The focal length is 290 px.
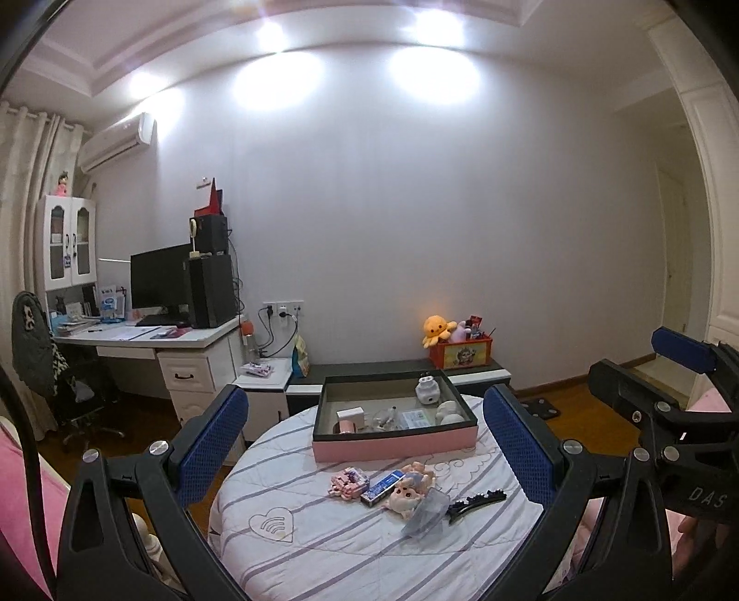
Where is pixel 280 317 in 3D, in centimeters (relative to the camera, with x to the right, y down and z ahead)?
(-50.6, 9.6, 155.4)

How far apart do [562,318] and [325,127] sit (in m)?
1.975

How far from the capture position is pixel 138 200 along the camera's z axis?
1420 mm

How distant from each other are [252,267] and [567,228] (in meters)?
2.053

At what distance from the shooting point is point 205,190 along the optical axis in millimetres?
1224

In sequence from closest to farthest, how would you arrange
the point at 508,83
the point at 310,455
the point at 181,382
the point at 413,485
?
the point at 413,485 → the point at 310,455 → the point at 181,382 → the point at 508,83

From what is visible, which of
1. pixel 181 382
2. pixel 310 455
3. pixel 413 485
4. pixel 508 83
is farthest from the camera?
pixel 508 83

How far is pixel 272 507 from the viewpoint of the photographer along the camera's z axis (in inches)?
11.50

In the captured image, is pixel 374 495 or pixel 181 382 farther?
pixel 181 382

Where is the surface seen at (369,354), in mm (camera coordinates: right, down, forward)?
(2, 309, 1623)

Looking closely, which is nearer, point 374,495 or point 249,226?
point 374,495

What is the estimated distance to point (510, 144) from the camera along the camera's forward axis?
148.6 centimetres

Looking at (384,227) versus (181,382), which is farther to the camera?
(384,227)

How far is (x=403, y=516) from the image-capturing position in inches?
10.92

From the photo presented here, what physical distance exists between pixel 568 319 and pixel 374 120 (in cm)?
182.6

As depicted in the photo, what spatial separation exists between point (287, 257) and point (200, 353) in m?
0.717

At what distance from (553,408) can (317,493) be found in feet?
5.787

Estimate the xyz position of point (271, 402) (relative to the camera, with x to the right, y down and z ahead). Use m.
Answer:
(-0.464, 0.486, 1.236)

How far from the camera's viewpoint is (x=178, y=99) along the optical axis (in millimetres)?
1327

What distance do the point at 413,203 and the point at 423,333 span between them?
29.32 inches

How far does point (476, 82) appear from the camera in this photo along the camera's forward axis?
4.650 ft

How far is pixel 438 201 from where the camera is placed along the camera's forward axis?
1520 millimetres

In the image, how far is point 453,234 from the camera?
5.078 ft
